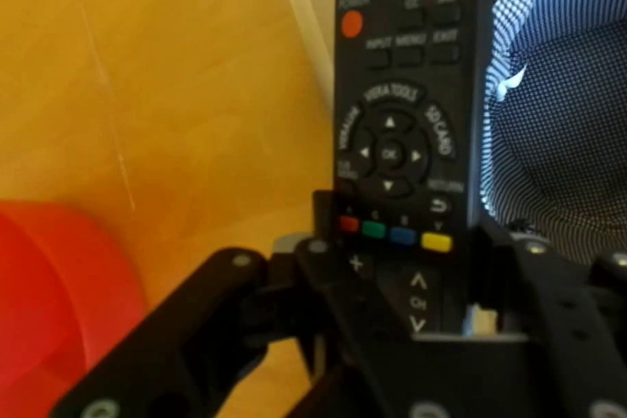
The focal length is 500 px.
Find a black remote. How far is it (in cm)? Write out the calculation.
Location: (413, 14)
Edge pixels: (335, 108), (482, 110)
Size in pixels = √((482 − 335)² + (110 − 108)²) = 147 px
Real size ≈ 4.2 cm
Distance = focal length × real size / size in pixels = 500 × 4.2 / 147 = 14.3 cm
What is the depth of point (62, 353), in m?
0.19
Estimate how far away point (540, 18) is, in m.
0.62
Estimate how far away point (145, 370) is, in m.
0.09
